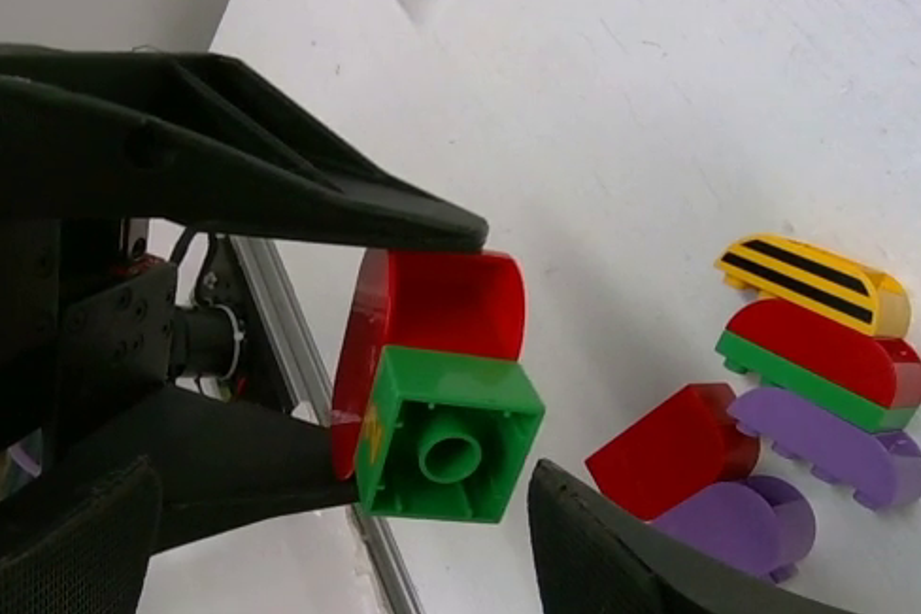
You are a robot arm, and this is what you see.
1. How far should the jaws open to grab the green block seen at (452, 426)? Round it.
3 cm
2. what depth is the green block seen at (452, 426) at
Round it.
15 cm
